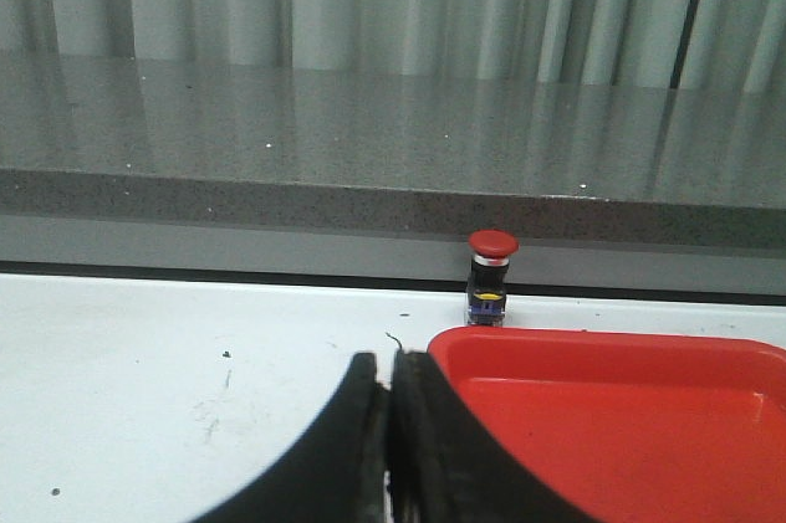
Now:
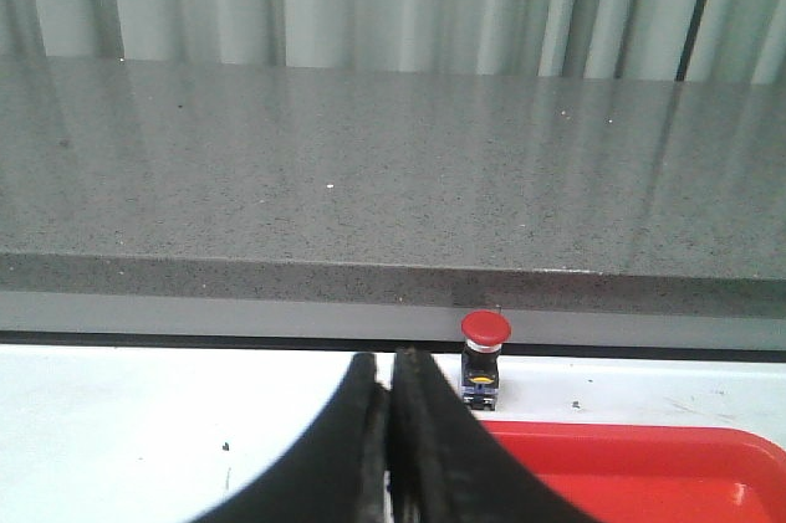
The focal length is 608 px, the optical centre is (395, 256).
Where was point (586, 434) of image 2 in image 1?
[597, 338]
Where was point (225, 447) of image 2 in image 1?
[226, 355]
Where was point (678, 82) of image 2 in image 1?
[672, 89]
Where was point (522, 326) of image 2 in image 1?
[528, 263]
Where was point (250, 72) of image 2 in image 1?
[257, 71]
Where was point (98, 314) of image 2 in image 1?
[100, 242]
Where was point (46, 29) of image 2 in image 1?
[61, 26]
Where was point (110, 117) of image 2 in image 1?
[119, 92]
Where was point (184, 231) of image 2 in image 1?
[191, 161]
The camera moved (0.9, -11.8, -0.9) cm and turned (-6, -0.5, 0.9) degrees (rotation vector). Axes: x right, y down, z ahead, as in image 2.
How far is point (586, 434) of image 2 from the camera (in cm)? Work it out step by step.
In image 1: (597, 338)
Lens distortion: small
With the camera's turn undone = (597, 338) rotated by (6, 0.5, -0.9) degrees = (602, 271)
Disparity in y = 271 - 434 = -163 px
Pixels from centre = 271 - 256 = 15 px
Depth = (focal length × move down - pixels from centre × move ahead) / disparity = (608 × (-11.8) - 15 × (-0.9)) / (-163) = (-7174.4 - (-13.5)) / (-163) = -7160.9 / (-163) = 43.9 cm
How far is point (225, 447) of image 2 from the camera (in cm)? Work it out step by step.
In image 1: (226, 355)
Lens distortion: small
With the camera's turn undone = (226, 355) rotated by (6, 0.5, -0.9) degrees = (235, 293)
Disparity in y = 293 - 447 = -154 px
Pixels from centre = 293 - 256 = 37 px
Depth = (focal length × move down - pixels from centre × move ahead) / disparity = (608 × (-11.8) - 37 × (-0.9)) / (-154) = (-7174.4 - (-33.3)) / (-154) = -7141.1 / (-154) = 46.4 cm
